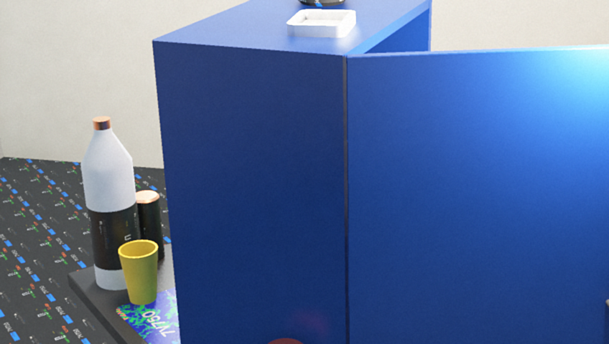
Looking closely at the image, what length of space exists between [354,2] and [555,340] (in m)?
0.546

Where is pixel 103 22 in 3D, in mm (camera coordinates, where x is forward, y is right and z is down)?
(4122, -962, -718)

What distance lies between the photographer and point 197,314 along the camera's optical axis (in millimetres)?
1183

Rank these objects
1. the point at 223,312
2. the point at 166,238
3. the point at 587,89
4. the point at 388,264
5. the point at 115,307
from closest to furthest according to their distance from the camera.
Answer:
the point at 587,89
the point at 388,264
the point at 223,312
the point at 115,307
the point at 166,238

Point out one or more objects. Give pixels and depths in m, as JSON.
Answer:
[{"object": "tray", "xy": [321, 18], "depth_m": 1.126}]

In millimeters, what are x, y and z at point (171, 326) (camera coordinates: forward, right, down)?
(1432, -221, 258)

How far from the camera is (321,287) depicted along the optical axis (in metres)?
1.084

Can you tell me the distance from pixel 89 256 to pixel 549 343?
2633mm

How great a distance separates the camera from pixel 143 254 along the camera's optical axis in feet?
4.989

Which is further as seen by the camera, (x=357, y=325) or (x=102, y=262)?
(x=102, y=262)

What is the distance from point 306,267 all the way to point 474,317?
22.1 centimetres

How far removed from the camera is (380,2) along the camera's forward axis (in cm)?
124.4

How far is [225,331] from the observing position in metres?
1.173

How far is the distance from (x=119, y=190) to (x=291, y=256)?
51.0 cm

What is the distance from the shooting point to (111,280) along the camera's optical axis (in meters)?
1.545

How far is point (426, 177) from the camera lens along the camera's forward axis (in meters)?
1.011

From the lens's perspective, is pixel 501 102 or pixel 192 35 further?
pixel 192 35

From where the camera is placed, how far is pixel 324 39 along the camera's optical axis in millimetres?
1038
